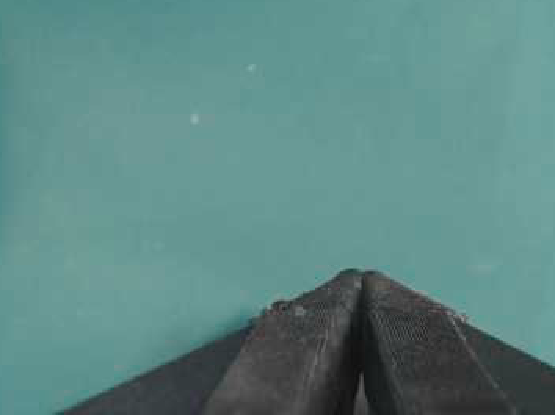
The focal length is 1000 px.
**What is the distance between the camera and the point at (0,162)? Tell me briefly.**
Somewhere near 44.5 centimeters.

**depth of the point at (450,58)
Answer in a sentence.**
That's 42.8 centimeters.

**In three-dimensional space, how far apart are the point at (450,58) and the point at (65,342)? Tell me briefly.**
Straight line: 21.4 centimeters.

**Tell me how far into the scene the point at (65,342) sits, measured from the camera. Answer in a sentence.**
I'd estimate 45.7 centimeters.

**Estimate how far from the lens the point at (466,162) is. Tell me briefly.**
Roughly 43.6 centimeters.

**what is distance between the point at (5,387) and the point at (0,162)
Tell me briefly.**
Roughly 10.4 centimeters in a straight line.

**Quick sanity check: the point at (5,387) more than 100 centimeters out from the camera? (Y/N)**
N

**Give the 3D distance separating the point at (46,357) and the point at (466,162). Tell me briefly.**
Around 20.9 centimeters, point to point.

